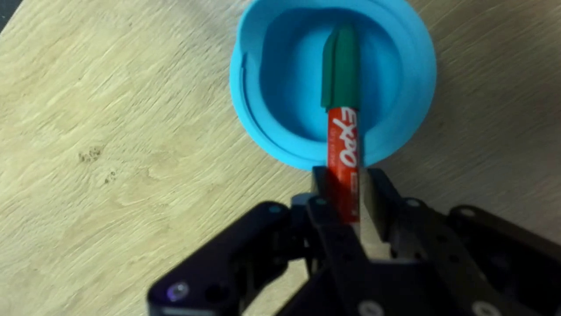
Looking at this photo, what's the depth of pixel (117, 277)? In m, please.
0.350 m.
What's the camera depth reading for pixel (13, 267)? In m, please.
0.372 m.
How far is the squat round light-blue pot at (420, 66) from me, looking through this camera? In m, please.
0.162 m.
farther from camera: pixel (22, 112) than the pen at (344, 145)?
Yes.
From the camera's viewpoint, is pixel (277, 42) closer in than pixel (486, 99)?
Yes.
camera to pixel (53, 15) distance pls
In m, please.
0.253 m.
